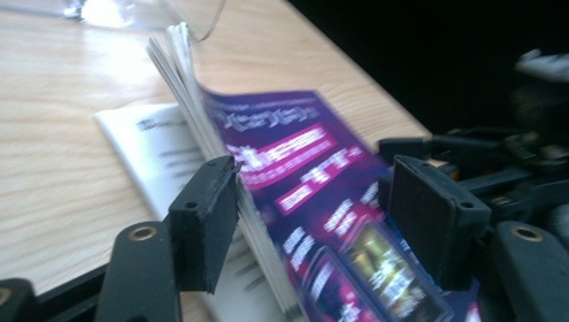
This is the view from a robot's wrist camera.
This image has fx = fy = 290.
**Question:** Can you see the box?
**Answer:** No.

